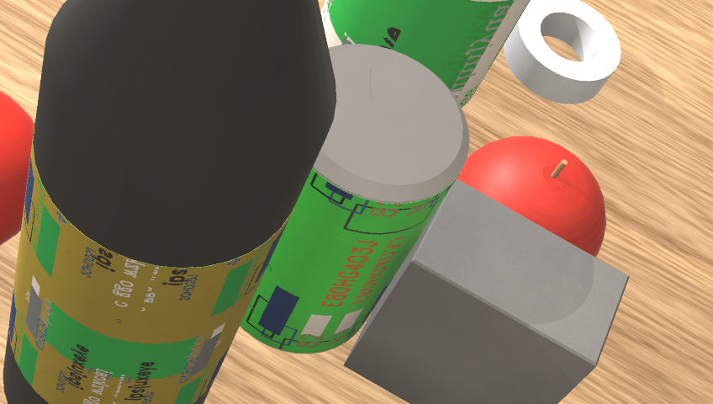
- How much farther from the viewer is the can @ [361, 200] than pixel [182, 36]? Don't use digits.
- Twelve centimetres
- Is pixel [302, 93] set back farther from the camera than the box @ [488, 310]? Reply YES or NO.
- NO
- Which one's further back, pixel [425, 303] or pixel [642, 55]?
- Pixel [642, 55]
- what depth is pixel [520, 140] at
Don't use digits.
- Fifty-one centimetres
